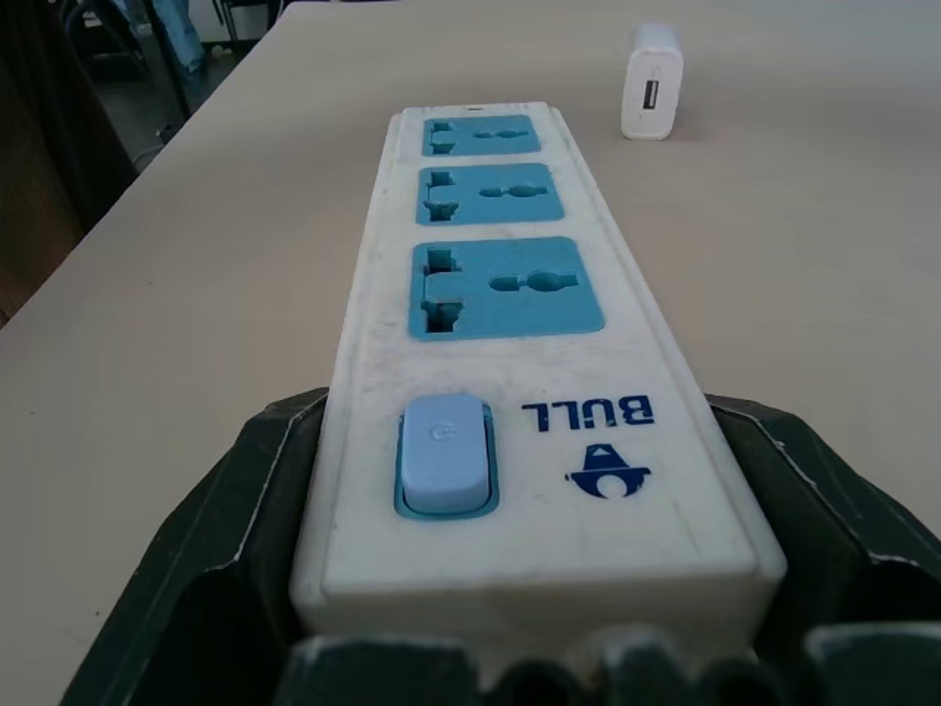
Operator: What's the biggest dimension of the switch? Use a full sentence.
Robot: The true length of the switch, not its pixel size, is 0.6 inches.
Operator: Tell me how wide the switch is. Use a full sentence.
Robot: The switch has a width of 0.4 inches.
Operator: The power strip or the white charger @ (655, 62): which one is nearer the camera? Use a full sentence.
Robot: In the comparison between the power strip and the white charger @ (655, 62), the closer to the camera is the power strip.
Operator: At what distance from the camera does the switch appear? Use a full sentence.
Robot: The distance between the lens and the switch is 2.7 inches.
